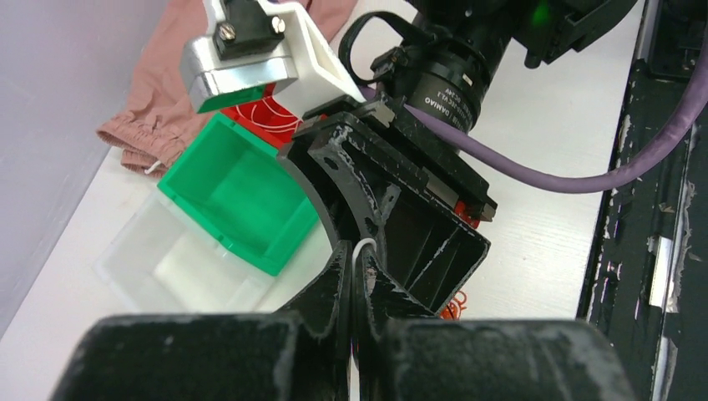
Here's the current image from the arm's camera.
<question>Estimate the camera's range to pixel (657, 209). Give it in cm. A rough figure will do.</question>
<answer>Estimated at 37 cm.</answer>
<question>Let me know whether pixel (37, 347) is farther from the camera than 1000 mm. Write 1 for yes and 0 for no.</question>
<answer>0</answer>
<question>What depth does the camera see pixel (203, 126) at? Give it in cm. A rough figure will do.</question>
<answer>It's roughly 50 cm from the lens.</answer>
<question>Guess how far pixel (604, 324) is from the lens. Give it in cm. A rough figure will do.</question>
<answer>Pixel (604, 324) sits about 35 cm away.</answer>
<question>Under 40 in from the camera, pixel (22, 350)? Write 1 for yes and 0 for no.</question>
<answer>1</answer>
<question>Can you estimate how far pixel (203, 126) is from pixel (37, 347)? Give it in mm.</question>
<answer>approx 389 mm</answer>
